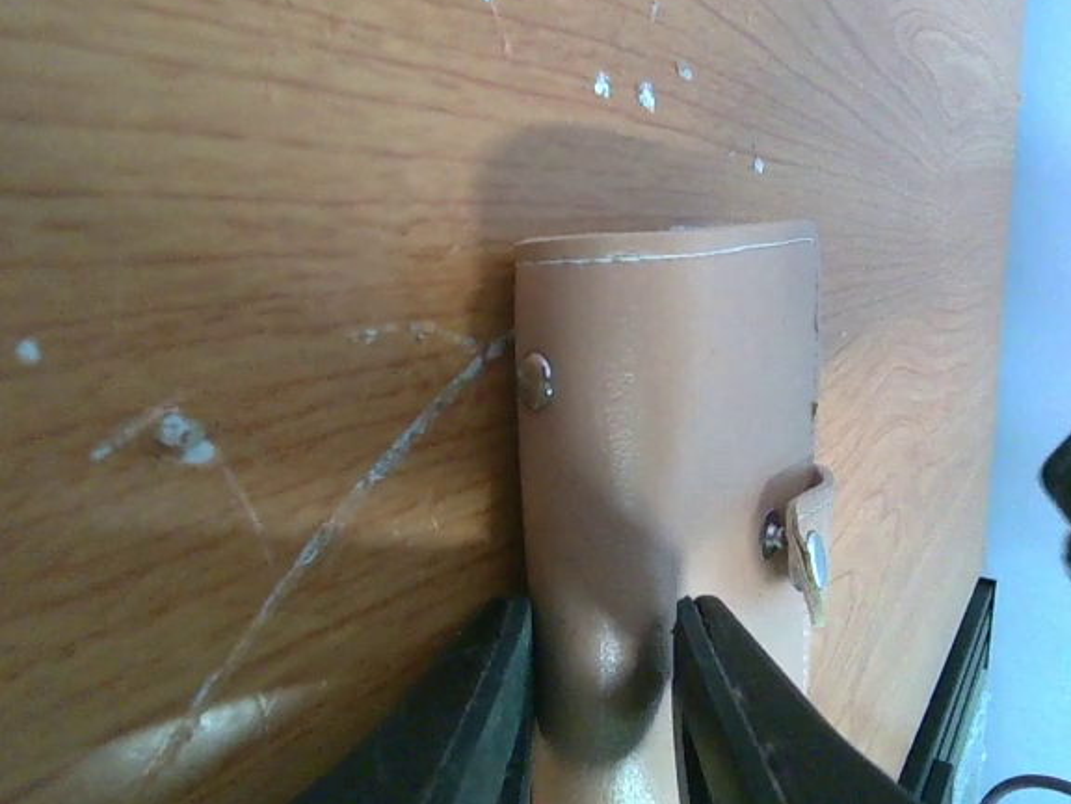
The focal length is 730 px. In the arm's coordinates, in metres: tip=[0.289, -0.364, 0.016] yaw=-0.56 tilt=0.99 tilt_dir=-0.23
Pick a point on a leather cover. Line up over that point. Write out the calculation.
Leather cover: pixel (675, 335)
Going straight down, the gripper lands at: (599, 642)
Offset right in the picture ≈ 0.003 m
Offset up in the picture ≈ 0.041 m
Picture right, in the arm's axes = (cos(yaw), sin(yaw)) = (cos(-0.56), sin(-0.56)) = (0.847, -0.531)
Picture up, in the arm's axes = (-sin(yaw), cos(yaw)) = (0.531, 0.847)
Move = offset right * picture right + offset up * picture up = 0.003 * (0.847, -0.531) + 0.041 * (0.531, 0.847) = (0.024, 0.033) m
Target = tip + move = (0.289, -0.364) + (0.024, 0.033) = (0.313, -0.331) m
Length of the move = sqrt(0.024^2 + 0.033^2) = 0.041 m
Lined up before the move (within 0.02 m)? 0.041 >= 0.02, so no
